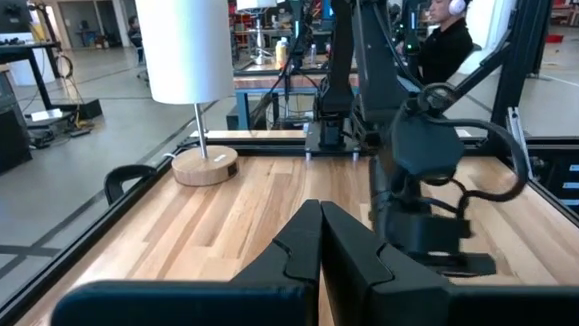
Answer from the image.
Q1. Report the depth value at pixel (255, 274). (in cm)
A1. 6.1 cm or so.

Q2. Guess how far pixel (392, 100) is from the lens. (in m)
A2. The depth is 0.390 m.

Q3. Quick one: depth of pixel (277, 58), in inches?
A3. Roughly 77.9 in.

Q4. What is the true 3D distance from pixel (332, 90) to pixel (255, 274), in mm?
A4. Around 637 mm, point to point.

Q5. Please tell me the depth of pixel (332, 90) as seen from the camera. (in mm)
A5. 668 mm, roughly.

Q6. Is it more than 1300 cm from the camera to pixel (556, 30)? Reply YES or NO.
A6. NO

